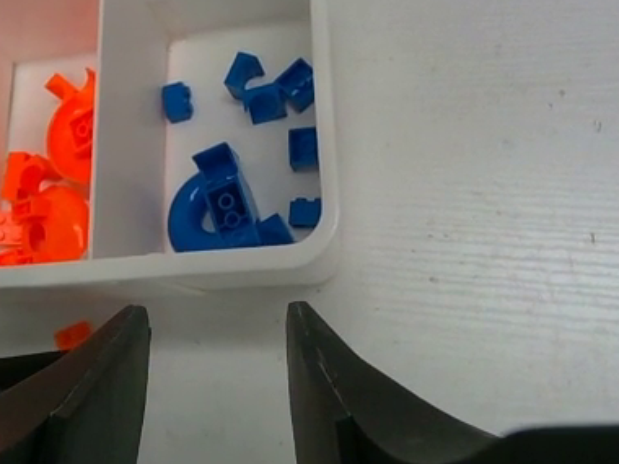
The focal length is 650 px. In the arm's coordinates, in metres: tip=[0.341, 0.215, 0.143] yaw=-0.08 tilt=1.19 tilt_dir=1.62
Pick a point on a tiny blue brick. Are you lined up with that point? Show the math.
Tiny blue brick: pixel (303, 144)
Spot straight below the gripper: (319, 363)
Error right in the picture ~ 0.001 m
Error up in the picture ~ 0.087 m
Picture right, in the arm's axes = (cos(yaw), sin(yaw)) = (cos(-0.08), sin(-0.08)) = (0.997, -0.080)
Picture up, in the arm's axes = (-sin(yaw), cos(yaw)) = (0.080, 0.997)
Move = error right * picture right + error up * picture up = 0.001 * (0.997, -0.080) + 0.087 * (0.080, 0.997) = (0.008, 0.087) m
New position = tip + move = (0.341, 0.215) + (0.008, 0.087) = (0.349, 0.302) m
Length of the move = sqrt(0.008**2 + 0.087**2) = 0.087 m
Lined up (within 0.02 m)? 0.087 >= 0.02, so no
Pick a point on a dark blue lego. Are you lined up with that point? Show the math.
Dark blue lego: pixel (295, 82)
Spot straight below the gripper: (319, 363)
Error right in the picture ~ -0.001 m
Error up in the picture ~ 0.116 m
Picture right, in the arm's axes = (cos(yaw), sin(yaw)) = (cos(-0.08), sin(-0.08)) = (0.997, -0.080)
Picture up, in the arm's axes = (-sin(yaw), cos(yaw)) = (0.080, 0.997)
Move = error right * picture right + error up * picture up = -0.001 * (0.997, -0.080) + 0.116 * (0.080, 0.997) = (0.008, 0.116) m
New position = tip + move = (0.341, 0.215) + (0.008, 0.116) = (0.349, 0.331) m
Length of the move = sqrt(0.008**2 + 0.116**2) = 0.116 m
Lined up (within 0.02 m)? 0.116 >= 0.02, so no
